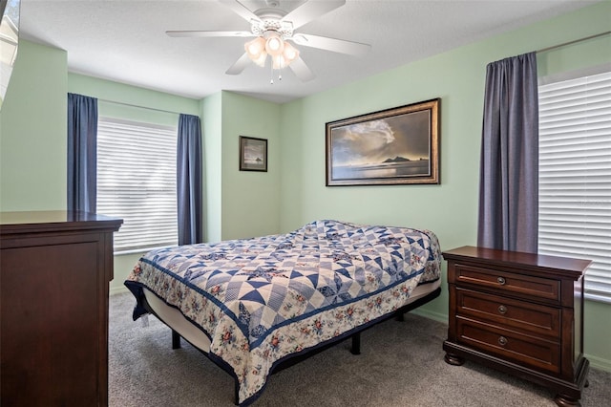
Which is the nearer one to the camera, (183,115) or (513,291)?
(513,291)

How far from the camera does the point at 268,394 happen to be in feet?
6.41

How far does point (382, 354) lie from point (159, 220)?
3.35 m

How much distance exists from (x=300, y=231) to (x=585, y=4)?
309 cm

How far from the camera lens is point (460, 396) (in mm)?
1925

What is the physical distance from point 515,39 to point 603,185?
1.36 m

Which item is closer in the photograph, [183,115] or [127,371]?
[127,371]

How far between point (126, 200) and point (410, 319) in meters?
3.65

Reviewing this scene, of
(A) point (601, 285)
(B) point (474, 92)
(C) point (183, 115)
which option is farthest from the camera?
(C) point (183, 115)

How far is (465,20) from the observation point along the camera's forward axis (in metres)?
2.51

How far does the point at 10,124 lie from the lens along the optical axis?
9.37 feet

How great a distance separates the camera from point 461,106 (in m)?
3.00

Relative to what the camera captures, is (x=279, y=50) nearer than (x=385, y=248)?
Yes

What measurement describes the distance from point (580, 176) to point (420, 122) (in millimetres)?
1406

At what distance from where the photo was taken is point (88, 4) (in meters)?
2.29

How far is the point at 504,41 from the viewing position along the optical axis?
8.91 ft

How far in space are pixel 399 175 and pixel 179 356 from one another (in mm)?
2670

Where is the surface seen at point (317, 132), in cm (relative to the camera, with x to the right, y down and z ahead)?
(16, -98, 438)

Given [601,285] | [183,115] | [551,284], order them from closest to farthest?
[551,284]
[601,285]
[183,115]

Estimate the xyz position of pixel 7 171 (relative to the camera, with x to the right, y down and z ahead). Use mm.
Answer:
(-2688, -288, 2859)

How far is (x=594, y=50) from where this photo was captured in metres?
2.30

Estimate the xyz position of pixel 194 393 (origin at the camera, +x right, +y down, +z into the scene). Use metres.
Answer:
(-0.69, 1.17, 1.96)

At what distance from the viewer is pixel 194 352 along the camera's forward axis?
247 centimetres
